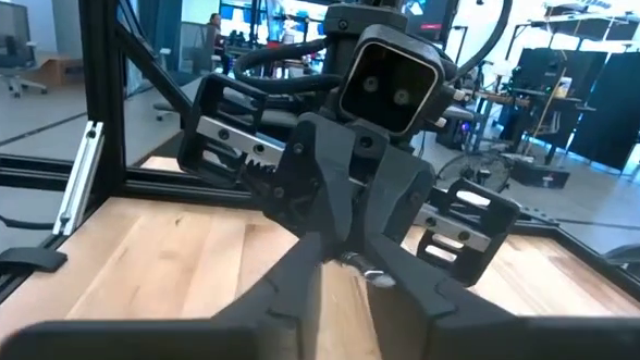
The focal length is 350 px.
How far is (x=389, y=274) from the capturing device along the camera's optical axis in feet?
0.27

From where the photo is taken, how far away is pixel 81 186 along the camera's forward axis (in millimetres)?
417

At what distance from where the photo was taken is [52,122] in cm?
314.4

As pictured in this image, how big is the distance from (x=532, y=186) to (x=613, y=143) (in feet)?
5.15

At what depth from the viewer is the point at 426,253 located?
204mm

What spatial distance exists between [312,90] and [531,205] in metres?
3.63

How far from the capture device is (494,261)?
50.3 cm

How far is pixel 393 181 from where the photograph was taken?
0.16 meters

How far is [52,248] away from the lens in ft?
1.19

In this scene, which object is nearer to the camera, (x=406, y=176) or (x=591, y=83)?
(x=406, y=176)

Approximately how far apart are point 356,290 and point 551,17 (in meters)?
5.34

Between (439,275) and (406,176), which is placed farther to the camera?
(406,176)

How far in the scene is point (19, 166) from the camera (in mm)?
493

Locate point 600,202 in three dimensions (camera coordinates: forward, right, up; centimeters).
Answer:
(366.6, 287.7, -23.5)

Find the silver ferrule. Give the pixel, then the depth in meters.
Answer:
(377, 276), 0.091 meters

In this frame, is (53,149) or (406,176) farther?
(53,149)

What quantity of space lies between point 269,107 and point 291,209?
0.06m

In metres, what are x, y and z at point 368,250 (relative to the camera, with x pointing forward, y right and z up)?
(0.102, 0.014, -0.020)
